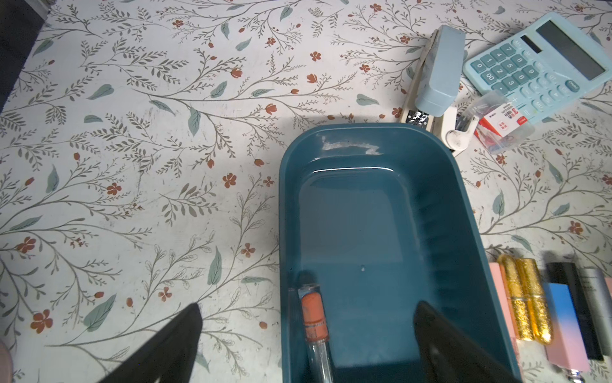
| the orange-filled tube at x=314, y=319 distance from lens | 190mm |
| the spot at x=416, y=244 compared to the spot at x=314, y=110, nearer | the spot at x=416, y=244 |
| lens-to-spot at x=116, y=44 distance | 305mm |
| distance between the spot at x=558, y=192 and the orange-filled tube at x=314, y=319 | 334mm |
